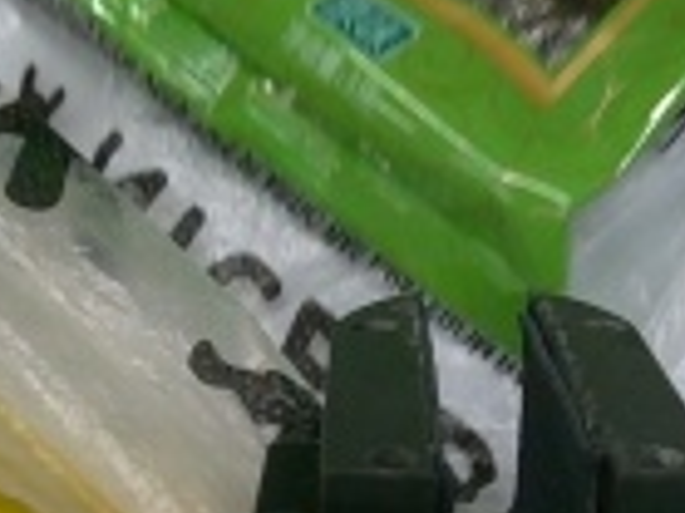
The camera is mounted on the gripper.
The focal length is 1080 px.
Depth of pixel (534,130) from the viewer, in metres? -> 0.120m
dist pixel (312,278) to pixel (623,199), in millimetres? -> 40mm
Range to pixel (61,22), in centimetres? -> 16.1cm
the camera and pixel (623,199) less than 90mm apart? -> no
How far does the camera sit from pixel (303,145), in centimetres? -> 13.8cm
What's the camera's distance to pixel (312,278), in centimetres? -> 14.0cm
